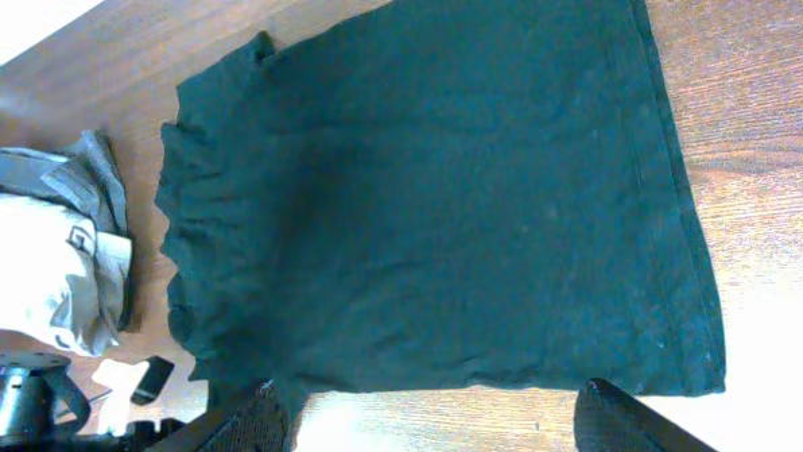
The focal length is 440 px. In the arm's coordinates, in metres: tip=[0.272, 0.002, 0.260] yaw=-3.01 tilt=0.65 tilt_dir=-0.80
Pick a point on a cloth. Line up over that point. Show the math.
Cloth: at (435, 236)
Going straight down, the gripper lands at: (570, 312)
Gap right in the picture ≈ -0.115 m
Gap up in the picture ≈ 0.063 m
Picture right, in the arm's axes = (cos(yaw), sin(yaw)) = (cos(-3.01), sin(-3.01)) = (-0.991, -0.131)
Picture up, in the arm's axes = (-sin(yaw), cos(yaw)) = (0.131, -0.991)
Move = gap right · picture right + gap up · picture up = -0.115 · (-0.991, -0.131) + 0.063 · (0.131, -0.991) = (0.122, -0.047) m
Target = tip + move = (0.272, 0.002) + (0.122, -0.047) = (0.394, -0.045) m
Distance to move = √(0.122² + (-0.047)²) = 0.131 m
Lined up before the move (within 0.02 m)? 0.131 ≥ 0.02, so no
